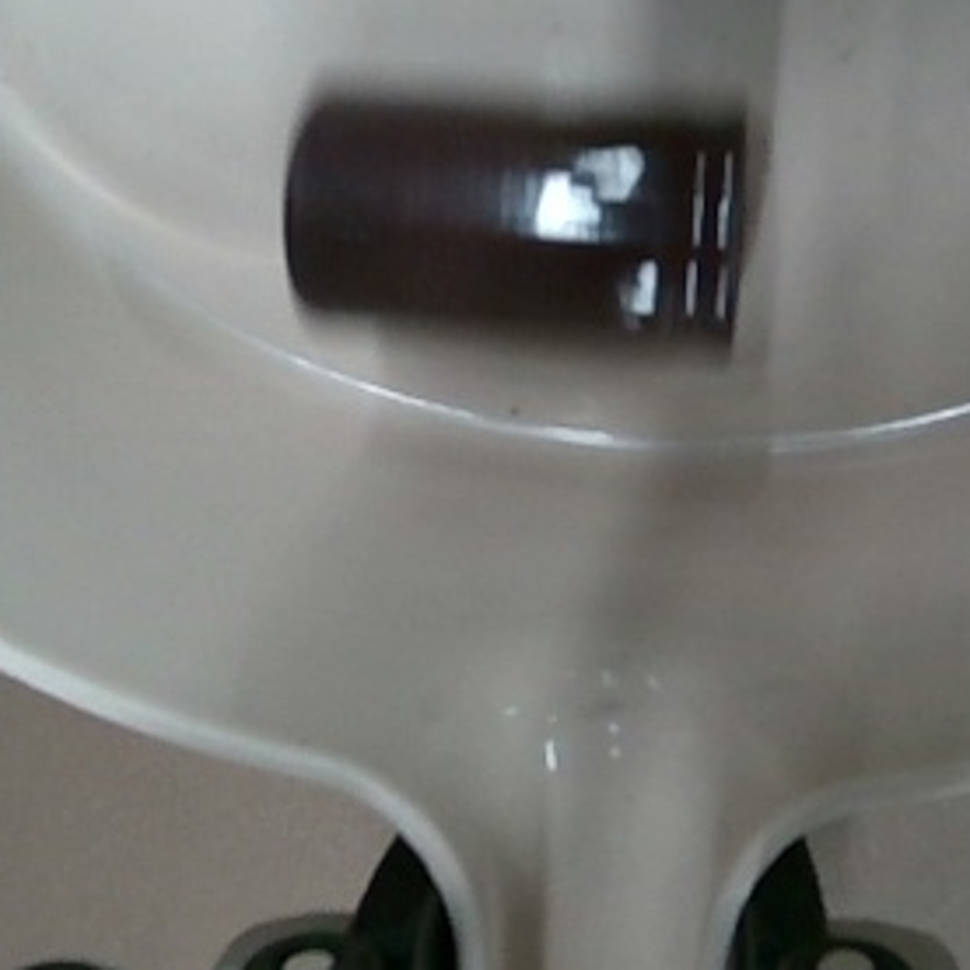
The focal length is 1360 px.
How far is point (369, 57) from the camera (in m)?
0.182
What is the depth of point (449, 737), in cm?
15.0
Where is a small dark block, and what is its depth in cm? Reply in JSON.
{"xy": [516, 218], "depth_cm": 18.1}
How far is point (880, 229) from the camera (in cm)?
18.6
